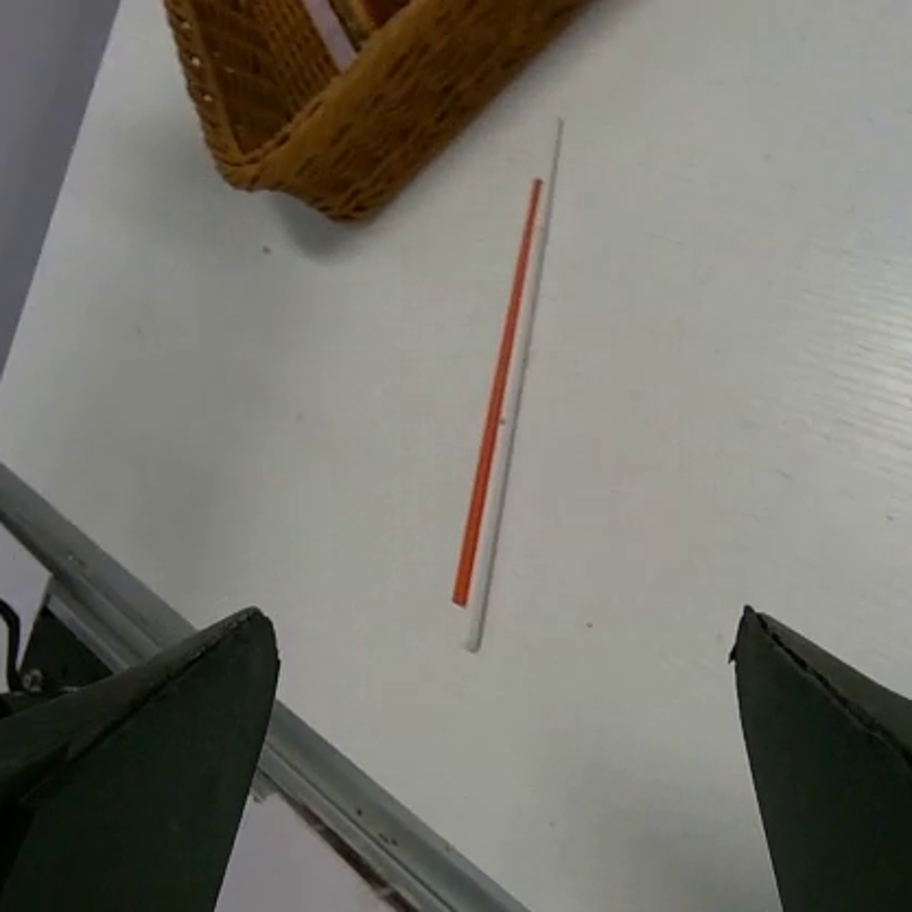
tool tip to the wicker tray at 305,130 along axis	28.8 cm
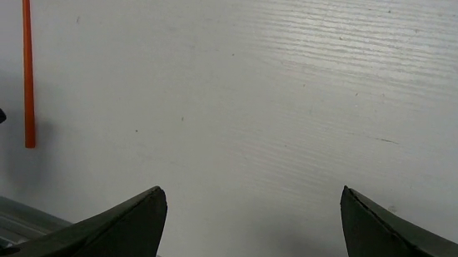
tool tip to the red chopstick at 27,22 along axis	22.7 cm
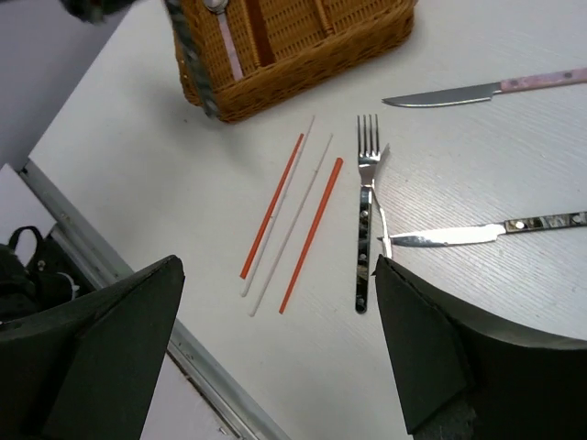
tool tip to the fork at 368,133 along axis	26.3 cm
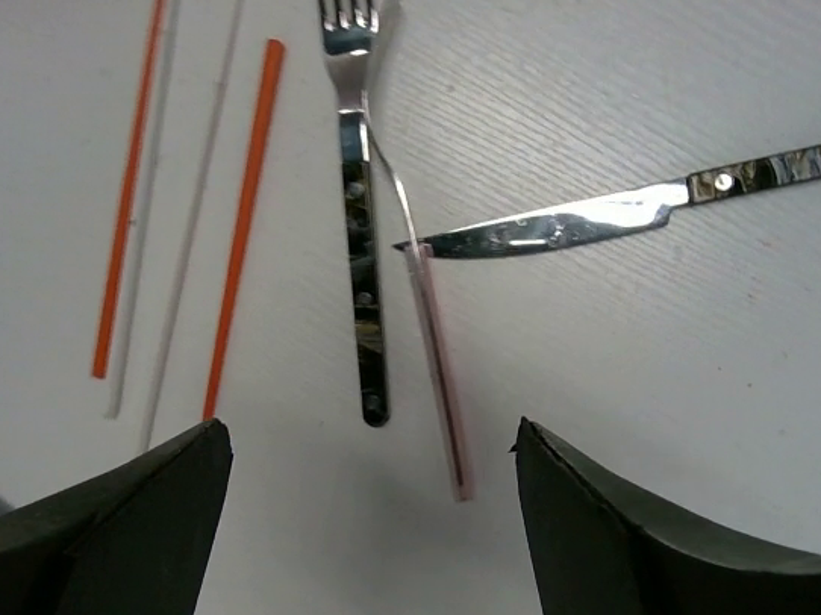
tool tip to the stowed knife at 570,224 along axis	12.2 cm
